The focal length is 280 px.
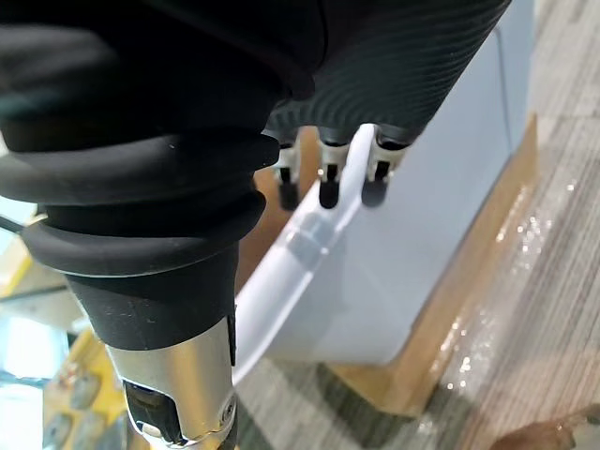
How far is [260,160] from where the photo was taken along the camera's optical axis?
0.06 metres

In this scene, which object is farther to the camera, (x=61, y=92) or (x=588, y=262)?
(x=588, y=262)

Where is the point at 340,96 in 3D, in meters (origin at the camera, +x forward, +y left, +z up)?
(0.082, -0.014, 0.041)

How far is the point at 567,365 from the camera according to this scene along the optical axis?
42.4 centimetres

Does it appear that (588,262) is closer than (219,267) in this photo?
No

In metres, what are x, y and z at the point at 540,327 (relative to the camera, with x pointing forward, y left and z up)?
(0.463, -0.410, -0.149)

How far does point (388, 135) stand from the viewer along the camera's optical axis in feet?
0.36

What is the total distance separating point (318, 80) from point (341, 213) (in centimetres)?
14.4

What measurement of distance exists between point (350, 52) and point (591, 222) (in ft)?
2.17

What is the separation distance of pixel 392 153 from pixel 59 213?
12.5cm

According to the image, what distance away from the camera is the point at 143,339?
7.0 centimetres

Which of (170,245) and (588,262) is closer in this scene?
(170,245)

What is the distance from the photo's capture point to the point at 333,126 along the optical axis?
0.317 feet

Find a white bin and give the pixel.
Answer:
[442, 234]

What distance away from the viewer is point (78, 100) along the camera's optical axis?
43 mm

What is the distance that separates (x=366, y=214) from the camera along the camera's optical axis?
0.24 m

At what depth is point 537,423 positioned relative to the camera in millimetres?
414

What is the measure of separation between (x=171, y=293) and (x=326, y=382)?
638 mm
